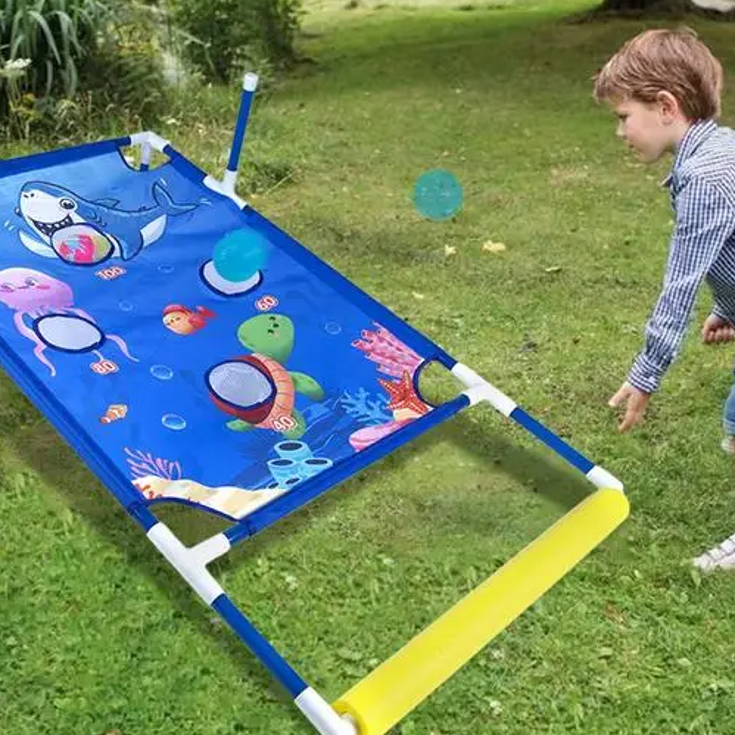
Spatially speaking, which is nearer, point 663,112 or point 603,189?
point 663,112

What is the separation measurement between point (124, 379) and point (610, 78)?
1.58m

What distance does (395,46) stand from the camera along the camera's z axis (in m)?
10.7

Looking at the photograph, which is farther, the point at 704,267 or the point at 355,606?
the point at 355,606

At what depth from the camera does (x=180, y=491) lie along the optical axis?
2.84 m

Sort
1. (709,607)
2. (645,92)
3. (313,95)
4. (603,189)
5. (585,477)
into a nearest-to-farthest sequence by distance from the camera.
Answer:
(645,92)
(709,607)
(585,477)
(603,189)
(313,95)

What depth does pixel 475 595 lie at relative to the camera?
9.26ft

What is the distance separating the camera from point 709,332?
3.20 m

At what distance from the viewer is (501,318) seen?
4.57m

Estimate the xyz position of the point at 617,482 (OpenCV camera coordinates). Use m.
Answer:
(0.72, 0.33, 3.18)

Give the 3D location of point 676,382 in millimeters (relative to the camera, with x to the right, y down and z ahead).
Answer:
(1138, 53, 4081)

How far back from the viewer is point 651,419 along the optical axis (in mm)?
3849

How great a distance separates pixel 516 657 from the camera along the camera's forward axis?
108 inches

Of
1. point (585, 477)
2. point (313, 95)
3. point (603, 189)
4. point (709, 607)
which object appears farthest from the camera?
point (313, 95)

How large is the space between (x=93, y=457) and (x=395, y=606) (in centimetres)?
86

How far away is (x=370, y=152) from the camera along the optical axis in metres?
6.79

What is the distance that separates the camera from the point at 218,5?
8.57 m

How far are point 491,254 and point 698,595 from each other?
2.57 meters

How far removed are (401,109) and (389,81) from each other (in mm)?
1079

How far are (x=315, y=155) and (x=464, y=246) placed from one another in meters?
1.65

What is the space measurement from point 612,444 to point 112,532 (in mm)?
1607

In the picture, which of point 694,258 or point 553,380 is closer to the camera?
point 694,258

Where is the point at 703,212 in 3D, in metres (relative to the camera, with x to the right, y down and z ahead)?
(0.71, -0.33, 2.36)
